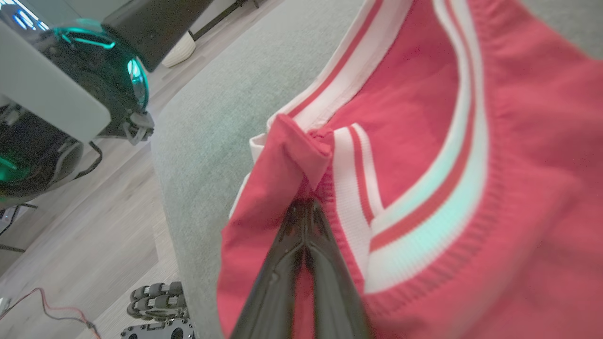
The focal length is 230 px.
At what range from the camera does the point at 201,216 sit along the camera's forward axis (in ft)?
0.579

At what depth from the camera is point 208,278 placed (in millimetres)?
145

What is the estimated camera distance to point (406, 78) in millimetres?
125

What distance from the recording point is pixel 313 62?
21.3cm

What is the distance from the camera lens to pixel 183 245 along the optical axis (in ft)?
0.578

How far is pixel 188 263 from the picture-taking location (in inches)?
6.50

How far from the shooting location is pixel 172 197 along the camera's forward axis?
8.43 inches

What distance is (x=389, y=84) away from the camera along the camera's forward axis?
5.11 inches

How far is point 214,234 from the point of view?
0.159 metres
